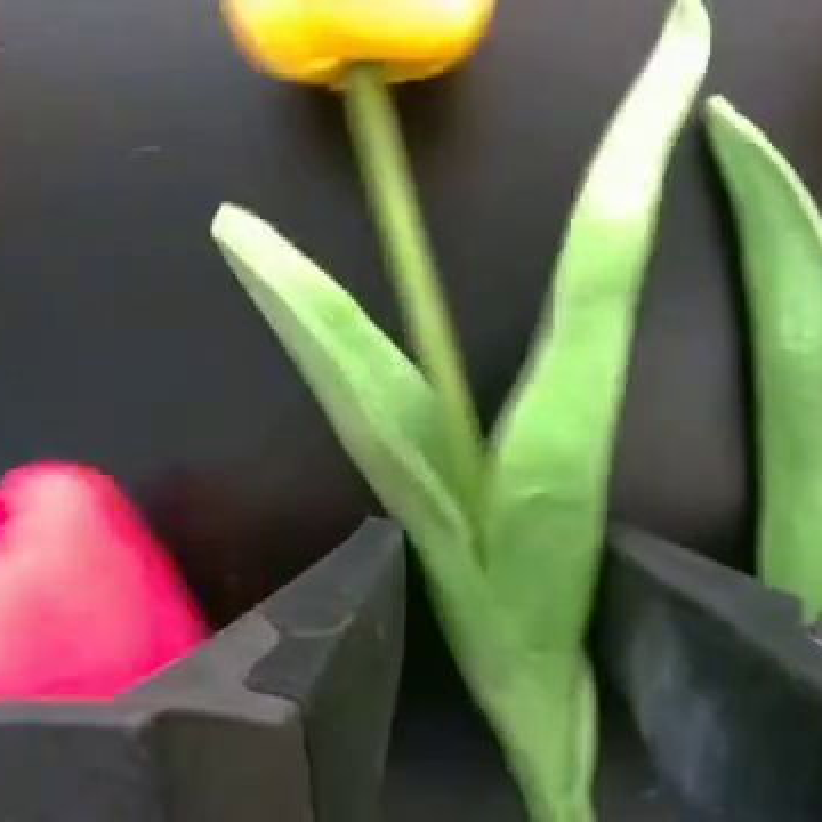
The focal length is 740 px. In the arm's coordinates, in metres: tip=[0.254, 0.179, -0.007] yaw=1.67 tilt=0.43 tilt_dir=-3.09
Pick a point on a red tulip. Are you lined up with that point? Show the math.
Red tulip: pixel (33, 581)
Going straight down, the gripper lands at: (517, 547)
Error right in the image ~ -0.058 m
Error up in the image ~ -0.001 m
Image right, in the arm's axes = (cos(yaw), sin(yaw)) = (cos(1.67), sin(1.67)) = (-0.099, 0.995)
Image up, in the arm's axes = (-sin(yaw), cos(yaw)) = (-0.995, -0.099)
Move = error right * image right + error up * image up = -0.058 * (-0.099, 0.995) + (-0.001) * (-0.995, -0.099) = (0.007, -0.058) m
Target = tip + move = (0.254, 0.179) + (0.007, -0.058) = (0.261, 0.121) m
Distance to move = sqrt(0.007**2 + (-0.058)**2) = 0.058 m
Lined up (within 0.02 m)? 0.058 >= 0.02, so no
